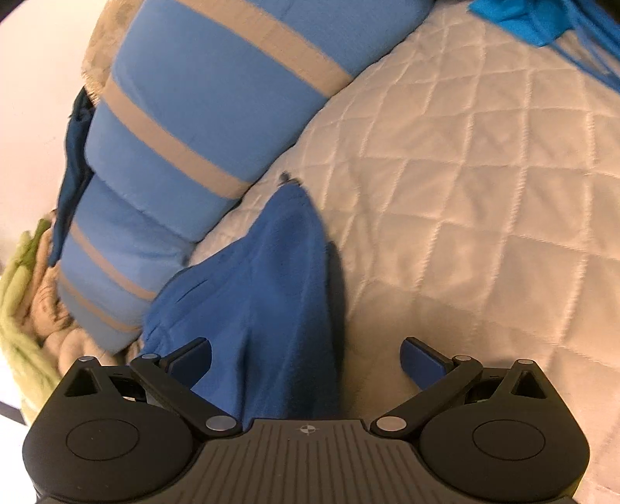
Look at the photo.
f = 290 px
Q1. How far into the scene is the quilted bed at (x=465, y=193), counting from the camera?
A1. Around 5.9 inches.

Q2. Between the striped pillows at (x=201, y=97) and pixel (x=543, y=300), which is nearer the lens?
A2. Pixel (x=543, y=300).

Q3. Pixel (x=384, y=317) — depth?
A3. Around 6.6 inches.

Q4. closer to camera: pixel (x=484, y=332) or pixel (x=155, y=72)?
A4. Pixel (x=484, y=332).

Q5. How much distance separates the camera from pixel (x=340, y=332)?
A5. Around 7.5 inches.

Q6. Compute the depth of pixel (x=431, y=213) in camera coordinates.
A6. Around 6.5 inches.

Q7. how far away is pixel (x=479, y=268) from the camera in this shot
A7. Around 5.1 inches.

